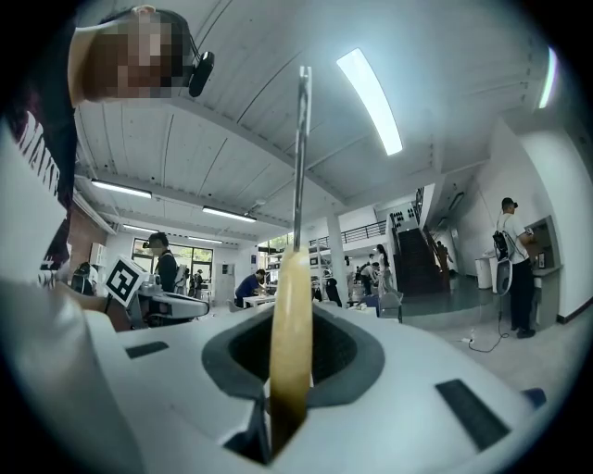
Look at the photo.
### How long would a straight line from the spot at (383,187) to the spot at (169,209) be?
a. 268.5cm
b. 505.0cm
b. 505.0cm

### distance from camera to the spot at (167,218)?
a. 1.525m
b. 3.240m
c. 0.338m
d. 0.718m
b. 3.240m

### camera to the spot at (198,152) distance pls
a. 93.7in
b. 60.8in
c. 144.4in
b. 60.8in

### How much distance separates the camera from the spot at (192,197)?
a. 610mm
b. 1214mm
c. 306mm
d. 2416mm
d. 2416mm

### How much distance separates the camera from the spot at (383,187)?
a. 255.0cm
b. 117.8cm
a. 255.0cm

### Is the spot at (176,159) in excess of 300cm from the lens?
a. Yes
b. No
b. No

